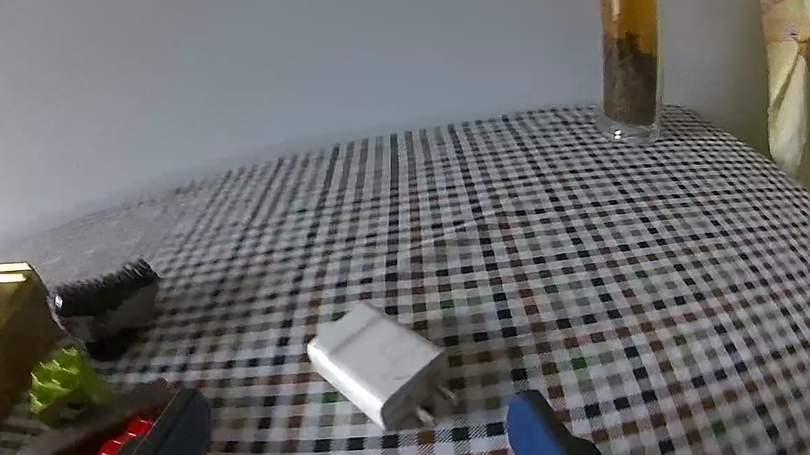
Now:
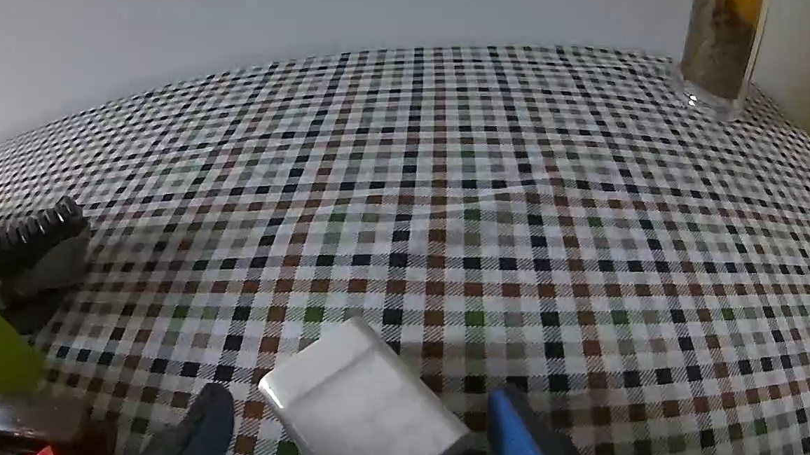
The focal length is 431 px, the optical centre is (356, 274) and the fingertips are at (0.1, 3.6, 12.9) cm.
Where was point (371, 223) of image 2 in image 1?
[370, 259]
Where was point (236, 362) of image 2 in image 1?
[287, 352]
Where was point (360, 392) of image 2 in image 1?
[373, 339]
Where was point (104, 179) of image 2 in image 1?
[156, 254]
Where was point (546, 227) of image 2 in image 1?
[493, 244]
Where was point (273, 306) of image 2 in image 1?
[309, 316]
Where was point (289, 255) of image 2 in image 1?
[315, 285]
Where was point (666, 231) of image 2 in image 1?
[587, 231]
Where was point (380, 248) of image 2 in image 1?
[378, 272]
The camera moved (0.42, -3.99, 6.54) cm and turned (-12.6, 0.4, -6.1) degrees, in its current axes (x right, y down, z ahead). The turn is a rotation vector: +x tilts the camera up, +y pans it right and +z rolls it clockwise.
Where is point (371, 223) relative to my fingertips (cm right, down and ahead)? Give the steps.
Same point in image 1: (370, 259)
Lens distortion: small
With the camera's turn undone = (370, 259) rotated by (12.6, -0.4, 6.1) degrees = (374, 163)
Shift in y = 163 − 223 = -60 px
Pixels from centre = 163 − 274 = -111 px
Depth = (focal length × move down − pixels from centre × move ahead) ÷ shift = (431 × (-3.99) − (-111) × 6.54) ÷ (-60) = (-1719.69 − (-725.94)) ÷ (-60) = -993.75 ÷ (-60) = 16.6 cm
Right of the camera = (x − centre x) × depth ÷ focal length = (371 − 356) × 16.6 ÷ 431 = 0.6 cm
Down from the camera = (y − centre y) × depth ÷ focal length = (223 − 274) × 16.6 ÷ 431 = -2.0 cm
Offset = (right, down, depth) − fingertips = (0.6, -2.0, 16.6) − (0.1, 3.6, 12.9) = (0.5, -5.6, 3.7) cm
Is that point where the fingertips would close? no
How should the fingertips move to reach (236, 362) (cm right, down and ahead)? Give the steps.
Same point in image 1: (287, 352)
Lens distortion: small
With the camera's turn undone = (287, 352) rotated by (12.6, -0.4, 6.1) degrees = (282, 249)
Shift in y = 249 − 362 = -113 px
Pixels from centre = 249 − 274 = -25 px
Depth = (focal length × move down − pixels from centre × move ahead) ÷ shift = (431 × (-3.99) − (-25) × 6.54) ÷ (-113) = (-1719.69 − (-163.5)) ÷ (-113) = -1556.19 ÷ (-113) = 13.8 cm
Right of the camera ≈ -4.0 cm
Down from the camera ≈ 2.9 cm
Offset = (right, down, depth) − fingertips = (-4.0, 2.9, 13.8) − (0.1, 3.6, 12.9) = (-4.1, -0.7, 0.9) cm
Is that point where the fingertips would close? maybe
